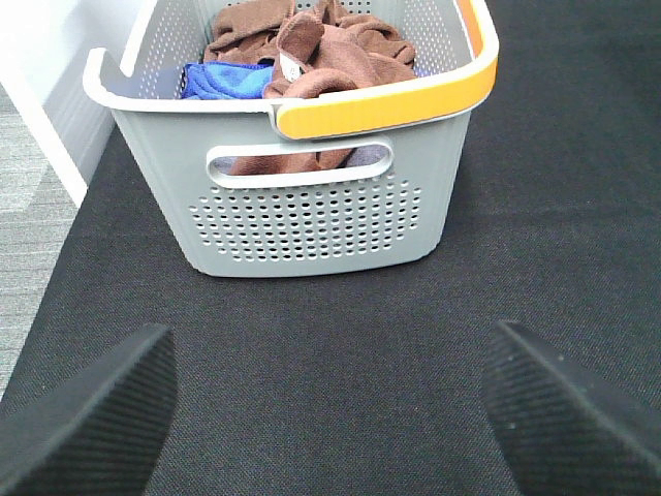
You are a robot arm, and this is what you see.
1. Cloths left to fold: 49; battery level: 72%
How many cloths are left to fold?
49 cloths
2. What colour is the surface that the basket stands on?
The surface under the basket is black.
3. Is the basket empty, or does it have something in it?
The basket is not empty; it has crumpled cloths in it.
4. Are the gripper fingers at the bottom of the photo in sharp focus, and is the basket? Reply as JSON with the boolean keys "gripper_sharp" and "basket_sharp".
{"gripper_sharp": false, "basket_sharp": true}
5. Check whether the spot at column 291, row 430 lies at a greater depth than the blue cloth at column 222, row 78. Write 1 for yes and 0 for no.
0
